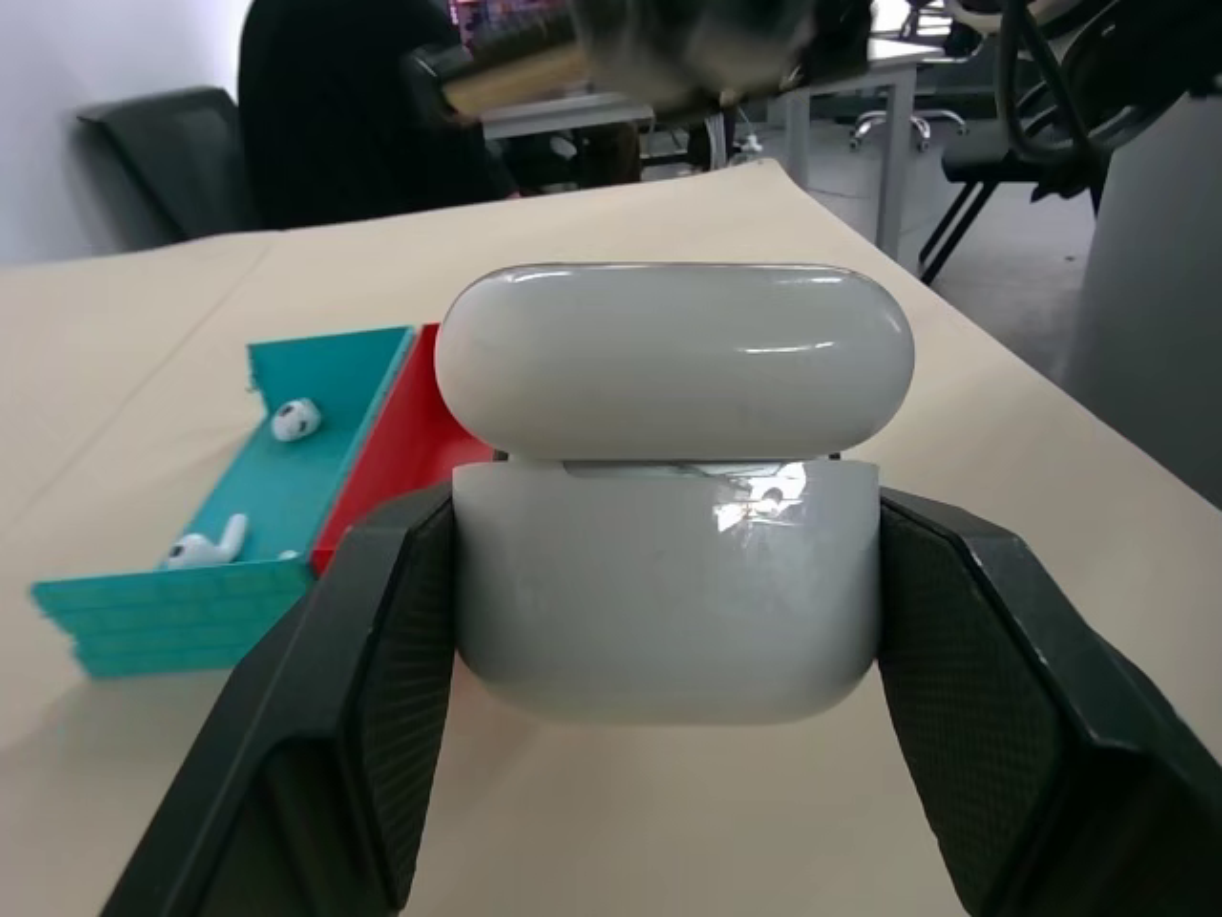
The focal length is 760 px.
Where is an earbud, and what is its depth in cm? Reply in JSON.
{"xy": [193, 549], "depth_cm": 29.8}
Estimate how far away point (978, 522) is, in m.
0.08
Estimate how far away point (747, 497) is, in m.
0.09
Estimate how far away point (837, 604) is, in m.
0.09
